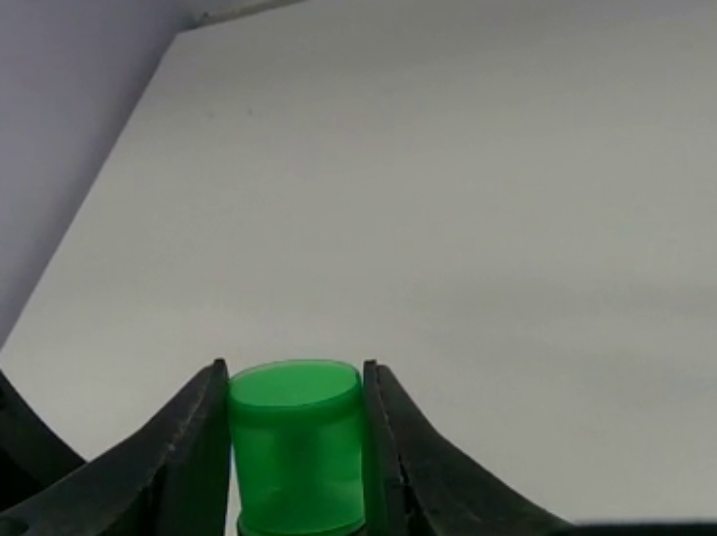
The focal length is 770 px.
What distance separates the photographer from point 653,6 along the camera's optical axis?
18.76 inches

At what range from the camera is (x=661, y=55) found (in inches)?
17.85

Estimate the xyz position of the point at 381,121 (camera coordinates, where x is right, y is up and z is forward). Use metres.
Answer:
(0.016, 0.105, 0.556)

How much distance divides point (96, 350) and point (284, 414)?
0.50 m

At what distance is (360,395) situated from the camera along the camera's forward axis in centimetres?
14.1

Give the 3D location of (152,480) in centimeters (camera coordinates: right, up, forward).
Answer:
(-2.5, -2.5, 9.0)

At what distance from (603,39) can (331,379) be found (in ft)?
1.33

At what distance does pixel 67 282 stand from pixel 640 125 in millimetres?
484

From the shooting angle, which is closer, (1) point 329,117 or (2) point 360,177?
(2) point 360,177

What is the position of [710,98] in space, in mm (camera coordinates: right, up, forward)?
(188, 91, 420)

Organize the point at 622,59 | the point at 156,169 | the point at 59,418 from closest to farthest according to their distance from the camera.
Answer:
the point at 622,59 < the point at 59,418 < the point at 156,169

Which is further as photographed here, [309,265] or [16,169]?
[16,169]

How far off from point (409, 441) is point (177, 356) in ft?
1.50

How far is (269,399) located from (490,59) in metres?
0.44

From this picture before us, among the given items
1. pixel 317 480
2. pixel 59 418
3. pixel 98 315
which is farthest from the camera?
pixel 98 315

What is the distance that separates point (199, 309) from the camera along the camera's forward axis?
0.55 meters

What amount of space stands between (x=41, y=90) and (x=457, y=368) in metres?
0.53

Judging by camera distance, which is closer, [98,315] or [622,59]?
[622,59]

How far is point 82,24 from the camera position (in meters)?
0.77

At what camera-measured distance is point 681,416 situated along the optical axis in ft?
1.12

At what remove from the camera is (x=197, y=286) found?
56.9 centimetres

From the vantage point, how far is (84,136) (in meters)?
0.77

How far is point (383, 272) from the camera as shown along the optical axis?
1.567 ft
